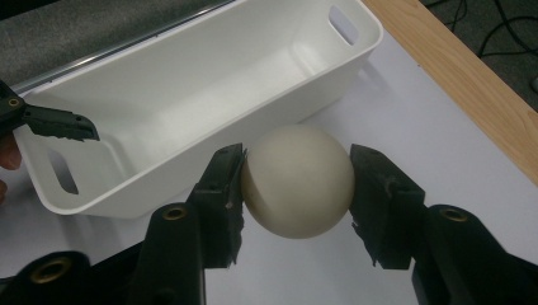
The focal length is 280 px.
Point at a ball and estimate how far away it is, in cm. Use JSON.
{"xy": [297, 178], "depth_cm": 8.7}
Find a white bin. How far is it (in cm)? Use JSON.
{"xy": [241, 71], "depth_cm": 31.2}
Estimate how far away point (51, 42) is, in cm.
116.6
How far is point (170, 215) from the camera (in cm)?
7.2
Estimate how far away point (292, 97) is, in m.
0.21
